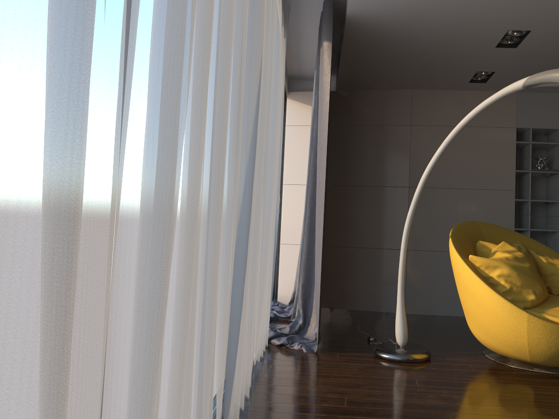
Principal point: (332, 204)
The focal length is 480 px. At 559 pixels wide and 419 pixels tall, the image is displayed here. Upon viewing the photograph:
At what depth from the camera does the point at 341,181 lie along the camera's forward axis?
5493 millimetres

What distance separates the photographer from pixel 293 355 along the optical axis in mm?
3303

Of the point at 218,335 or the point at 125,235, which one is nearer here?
the point at 125,235

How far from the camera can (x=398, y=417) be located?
2.27 m

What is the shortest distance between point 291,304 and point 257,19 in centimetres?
346

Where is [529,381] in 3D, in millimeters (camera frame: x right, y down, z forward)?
(1206, 1082, 2945)

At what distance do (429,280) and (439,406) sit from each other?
287 centimetres

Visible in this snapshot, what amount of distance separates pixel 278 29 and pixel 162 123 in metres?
2.50

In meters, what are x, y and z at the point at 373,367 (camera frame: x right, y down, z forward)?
(0.27, 1.05, 3.10)

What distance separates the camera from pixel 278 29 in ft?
10.3

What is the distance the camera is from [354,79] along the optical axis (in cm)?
515

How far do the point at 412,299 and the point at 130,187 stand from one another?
473 centimetres

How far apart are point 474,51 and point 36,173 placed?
14.0ft

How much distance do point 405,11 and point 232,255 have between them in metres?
2.65

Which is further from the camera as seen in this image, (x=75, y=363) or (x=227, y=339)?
(x=227, y=339)

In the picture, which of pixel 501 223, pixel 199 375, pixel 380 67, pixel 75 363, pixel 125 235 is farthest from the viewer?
pixel 501 223

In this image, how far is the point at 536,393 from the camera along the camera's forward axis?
107 inches

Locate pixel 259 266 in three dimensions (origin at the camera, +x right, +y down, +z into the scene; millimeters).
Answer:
(-405, 344, 2671)

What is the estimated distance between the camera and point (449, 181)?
531 cm

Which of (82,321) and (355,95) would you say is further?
(355,95)

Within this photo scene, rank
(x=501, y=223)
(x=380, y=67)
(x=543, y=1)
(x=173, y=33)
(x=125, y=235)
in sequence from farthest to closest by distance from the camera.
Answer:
(x=501, y=223), (x=380, y=67), (x=543, y=1), (x=173, y=33), (x=125, y=235)

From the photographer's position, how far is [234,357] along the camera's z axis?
1.87 meters

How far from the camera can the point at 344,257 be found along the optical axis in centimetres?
543
